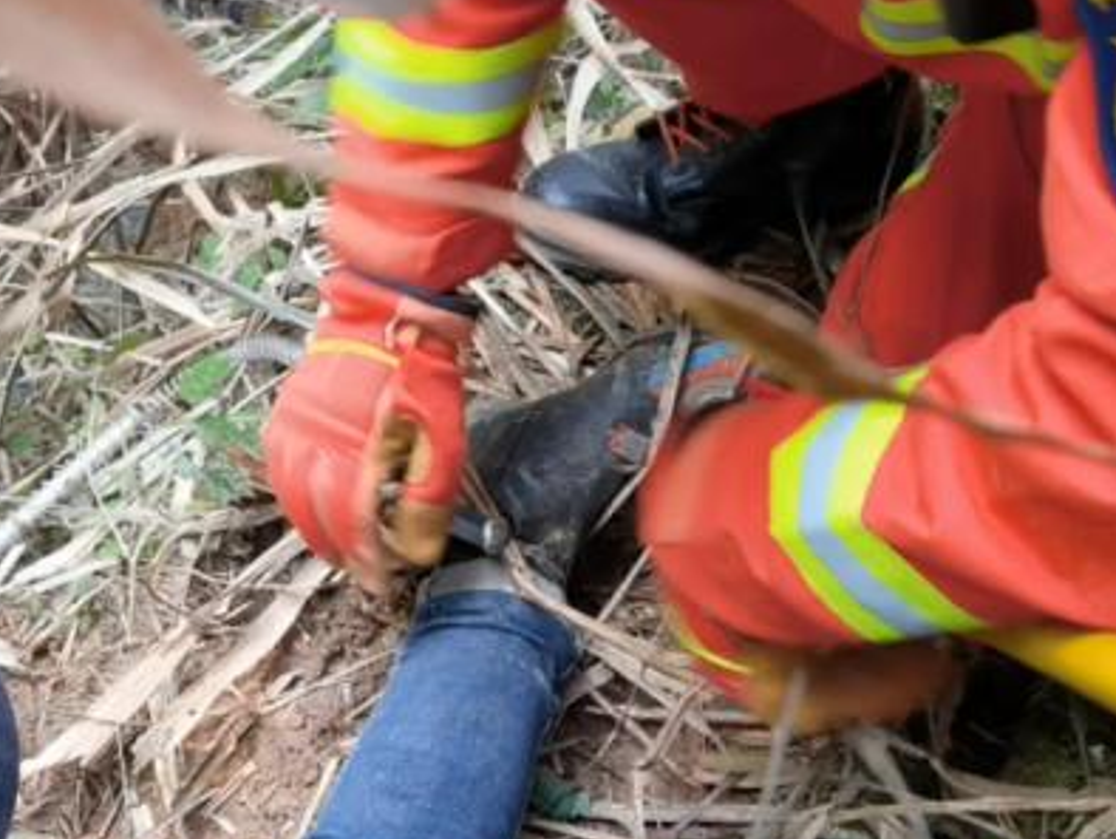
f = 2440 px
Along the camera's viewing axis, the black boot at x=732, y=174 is 41.5 inches out.
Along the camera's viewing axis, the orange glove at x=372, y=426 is 38.4 inches out.
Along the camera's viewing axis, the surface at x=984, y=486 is 30.0 inches out.
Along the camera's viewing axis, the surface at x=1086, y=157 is 29.1 inches out.
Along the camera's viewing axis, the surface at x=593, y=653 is 39.1 inches out.
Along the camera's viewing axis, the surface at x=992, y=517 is 30.0 inches out.
